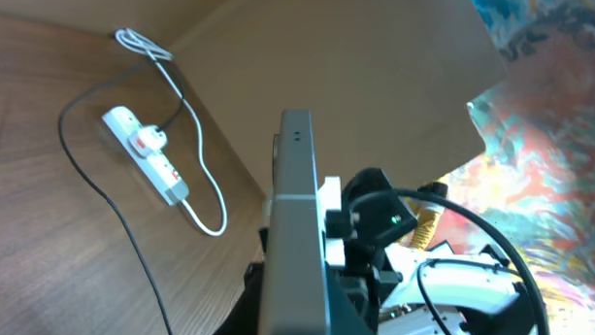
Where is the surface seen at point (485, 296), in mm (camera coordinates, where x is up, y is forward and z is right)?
(-158, 386, 231)

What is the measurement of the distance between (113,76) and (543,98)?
2.480 metres

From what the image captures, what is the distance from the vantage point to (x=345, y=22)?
33.44 inches

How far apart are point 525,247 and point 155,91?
2681 millimetres

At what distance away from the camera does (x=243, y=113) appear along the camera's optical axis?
0.962 metres

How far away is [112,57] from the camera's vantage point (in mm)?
671

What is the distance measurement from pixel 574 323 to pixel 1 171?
339.4cm

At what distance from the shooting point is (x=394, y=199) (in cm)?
27.7

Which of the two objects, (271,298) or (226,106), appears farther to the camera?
(226,106)

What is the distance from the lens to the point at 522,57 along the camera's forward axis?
2.040 meters

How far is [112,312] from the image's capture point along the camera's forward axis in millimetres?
388

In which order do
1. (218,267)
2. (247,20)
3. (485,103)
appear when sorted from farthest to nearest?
(485,103)
(247,20)
(218,267)

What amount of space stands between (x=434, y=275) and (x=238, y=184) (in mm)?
621

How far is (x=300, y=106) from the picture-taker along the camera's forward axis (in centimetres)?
93.1

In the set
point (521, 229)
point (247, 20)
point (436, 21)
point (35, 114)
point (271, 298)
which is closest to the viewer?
point (271, 298)

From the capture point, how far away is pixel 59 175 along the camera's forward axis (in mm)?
422

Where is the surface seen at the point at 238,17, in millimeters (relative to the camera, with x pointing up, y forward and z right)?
(425, 887, -168)

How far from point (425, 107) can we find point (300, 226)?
0.902 meters

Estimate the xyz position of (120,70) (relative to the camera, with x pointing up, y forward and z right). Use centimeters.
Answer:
(21.2, 67.6, -38.5)

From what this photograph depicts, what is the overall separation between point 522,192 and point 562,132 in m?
0.468

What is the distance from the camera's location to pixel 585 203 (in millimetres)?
2187

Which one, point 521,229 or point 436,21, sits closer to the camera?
point 436,21

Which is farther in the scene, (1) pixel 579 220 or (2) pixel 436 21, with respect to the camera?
(1) pixel 579 220
